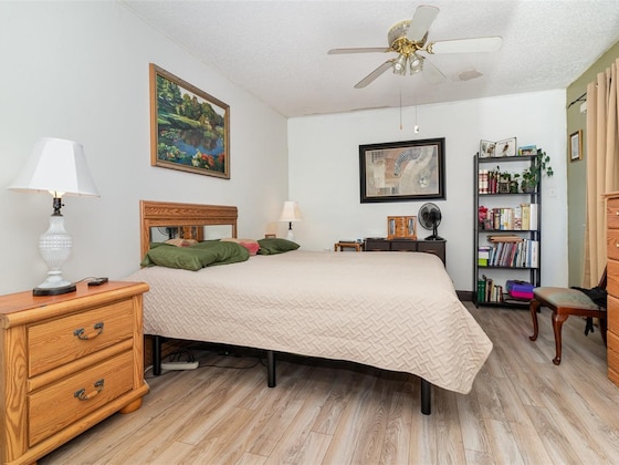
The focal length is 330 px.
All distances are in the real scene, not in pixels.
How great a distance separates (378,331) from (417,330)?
0.60ft

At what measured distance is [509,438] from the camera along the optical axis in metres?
1.47

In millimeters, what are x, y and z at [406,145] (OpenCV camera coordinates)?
(1268, -1141, 4299)

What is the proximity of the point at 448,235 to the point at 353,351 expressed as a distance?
302cm

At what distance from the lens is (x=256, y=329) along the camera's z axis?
1.83 meters

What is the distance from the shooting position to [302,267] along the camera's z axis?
235cm

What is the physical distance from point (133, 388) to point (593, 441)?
219 centimetres

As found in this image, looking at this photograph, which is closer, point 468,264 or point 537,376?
point 537,376

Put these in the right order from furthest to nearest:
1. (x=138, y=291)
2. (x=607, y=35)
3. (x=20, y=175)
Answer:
(x=607, y=35) > (x=138, y=291) > (x=20, y=175)

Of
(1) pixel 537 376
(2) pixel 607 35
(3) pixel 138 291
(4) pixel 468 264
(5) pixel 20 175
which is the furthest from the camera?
(4) pixel 468 264

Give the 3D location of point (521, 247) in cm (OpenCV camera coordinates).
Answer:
(240, 17, 372)

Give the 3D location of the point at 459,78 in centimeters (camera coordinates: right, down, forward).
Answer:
(156, -161, 342)

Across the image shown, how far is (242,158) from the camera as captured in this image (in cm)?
370

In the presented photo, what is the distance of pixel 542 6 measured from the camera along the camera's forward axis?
226 cm

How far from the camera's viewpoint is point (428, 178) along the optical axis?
4220 millimetres

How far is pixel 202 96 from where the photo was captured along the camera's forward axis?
9.81 ft

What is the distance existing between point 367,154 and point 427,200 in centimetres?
101

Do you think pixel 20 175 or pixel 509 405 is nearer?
pixel 20 175

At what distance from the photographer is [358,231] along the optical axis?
456 cm

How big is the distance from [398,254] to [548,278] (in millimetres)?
2123

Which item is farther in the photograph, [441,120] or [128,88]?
[441,120]

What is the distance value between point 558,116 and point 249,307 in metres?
4.18

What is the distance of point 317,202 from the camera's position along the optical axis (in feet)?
15.6
